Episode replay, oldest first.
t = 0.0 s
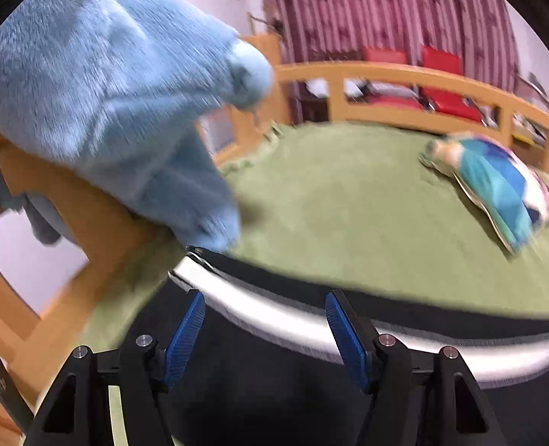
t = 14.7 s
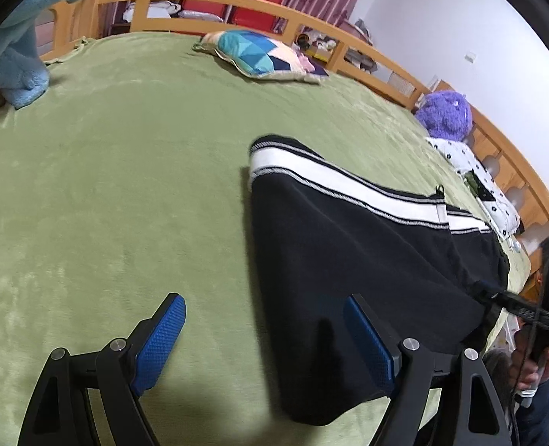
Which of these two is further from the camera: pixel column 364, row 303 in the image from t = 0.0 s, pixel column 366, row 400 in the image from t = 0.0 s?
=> Pixel column 364, row 303 in the image from t = 0.0 s.
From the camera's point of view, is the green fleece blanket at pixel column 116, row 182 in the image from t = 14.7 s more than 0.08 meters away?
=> Yes.
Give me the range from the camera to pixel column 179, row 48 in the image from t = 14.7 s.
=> Roughly 0.578 meters.
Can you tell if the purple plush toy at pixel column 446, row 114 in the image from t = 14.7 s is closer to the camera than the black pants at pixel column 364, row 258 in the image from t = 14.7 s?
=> No.
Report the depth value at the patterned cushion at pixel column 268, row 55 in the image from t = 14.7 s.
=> Roughly 0.497 meters.
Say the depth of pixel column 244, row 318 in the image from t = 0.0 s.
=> Roughly 0.245 meters.
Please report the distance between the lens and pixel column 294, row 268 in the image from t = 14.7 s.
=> Roughly 0.163 meters.
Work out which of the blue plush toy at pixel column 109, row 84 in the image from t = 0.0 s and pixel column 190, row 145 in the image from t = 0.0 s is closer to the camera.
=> The blue plush toy at pixel column 109, row 84 in the image from t = 0.0 s.
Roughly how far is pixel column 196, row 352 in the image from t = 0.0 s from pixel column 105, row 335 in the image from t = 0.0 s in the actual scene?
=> Roughly 0.161 meters.
